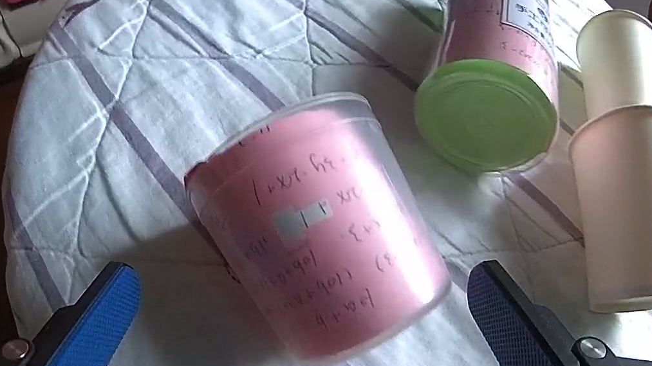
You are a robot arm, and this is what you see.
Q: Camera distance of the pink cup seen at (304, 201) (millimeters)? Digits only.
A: 102
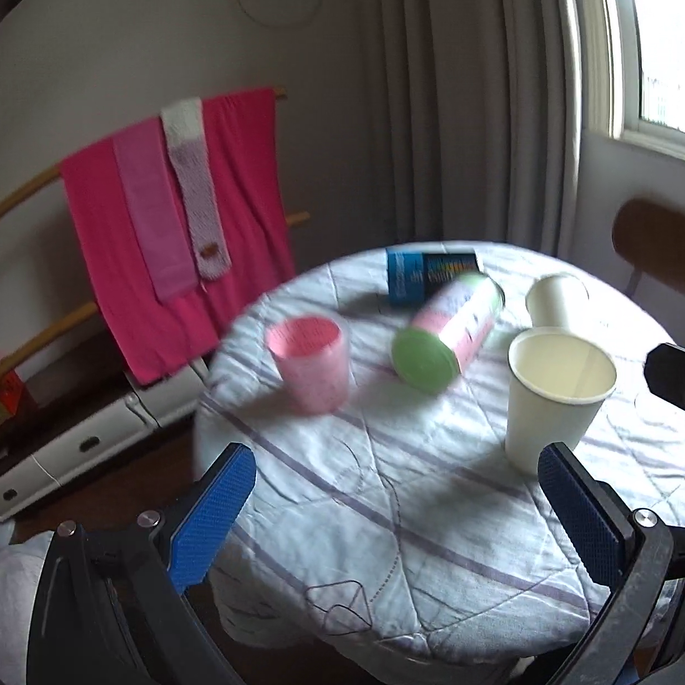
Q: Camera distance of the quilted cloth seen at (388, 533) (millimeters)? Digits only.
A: 200
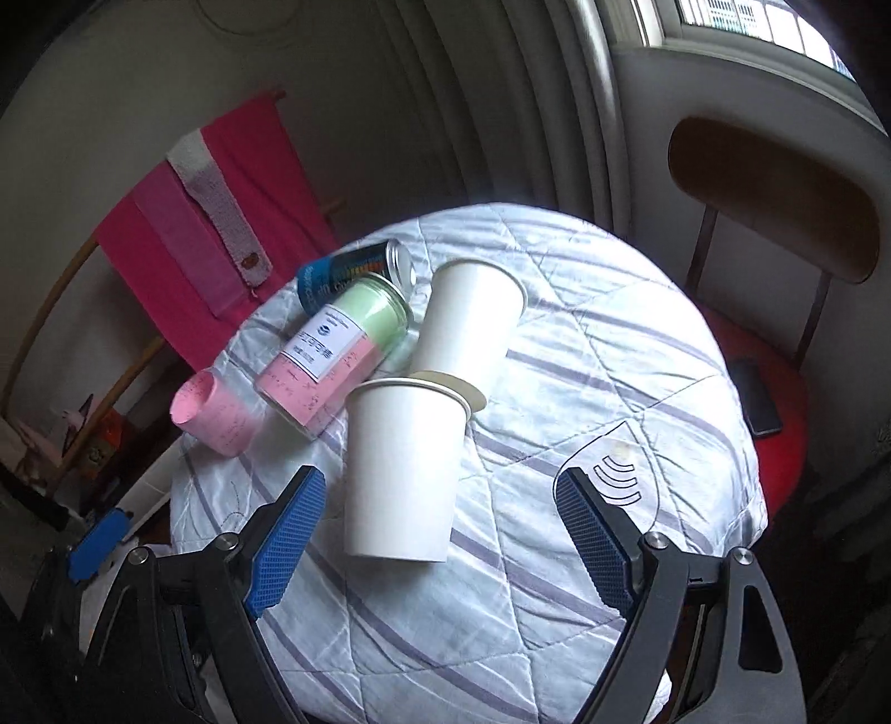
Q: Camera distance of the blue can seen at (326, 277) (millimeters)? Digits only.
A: 315
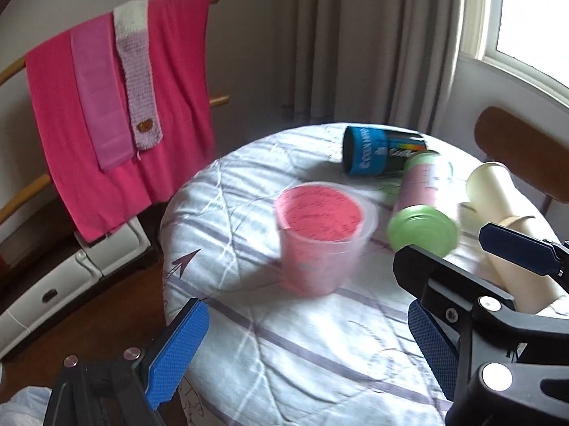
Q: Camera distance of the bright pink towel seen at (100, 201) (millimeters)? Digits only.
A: 690
